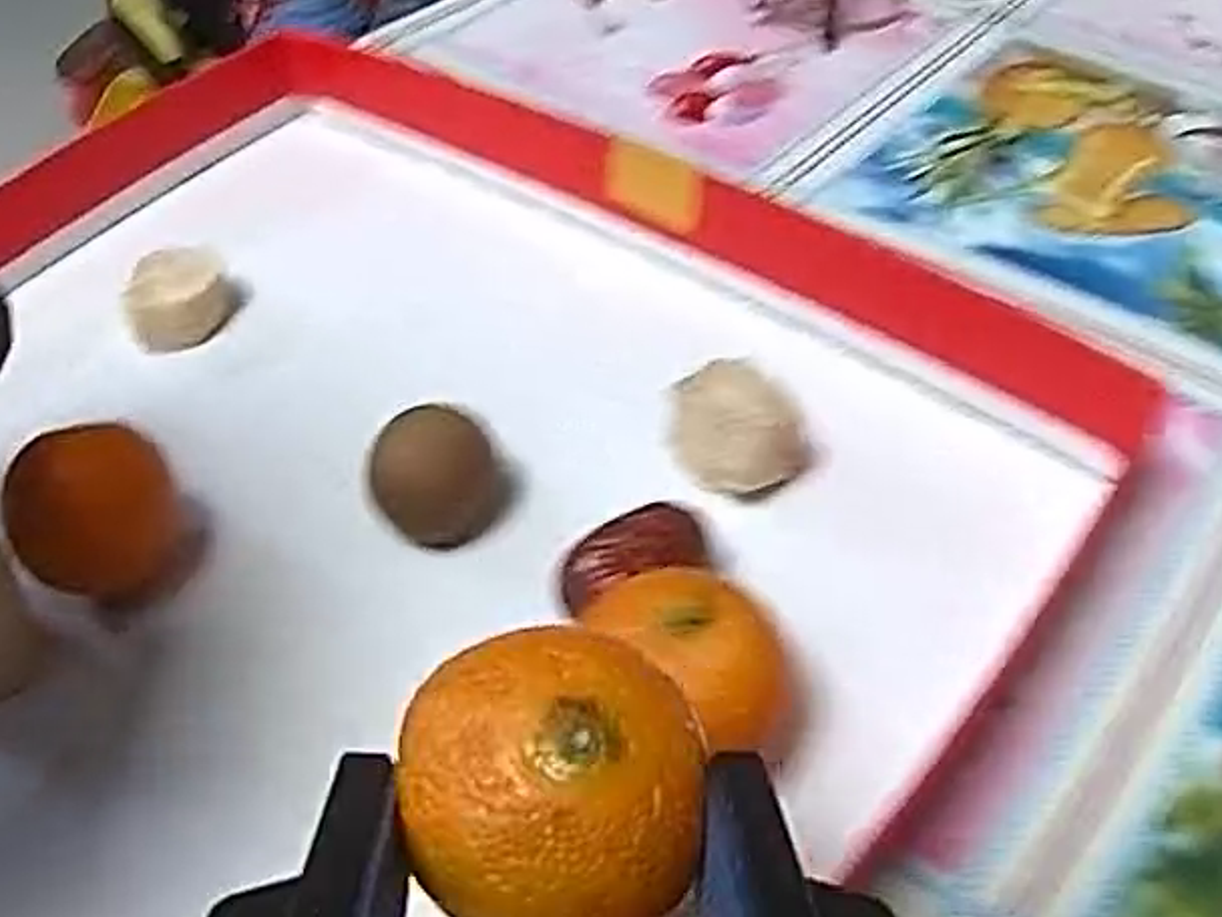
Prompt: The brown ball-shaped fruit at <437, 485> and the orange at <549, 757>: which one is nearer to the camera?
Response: orange

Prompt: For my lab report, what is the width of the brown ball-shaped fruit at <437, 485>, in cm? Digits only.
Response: 2.3

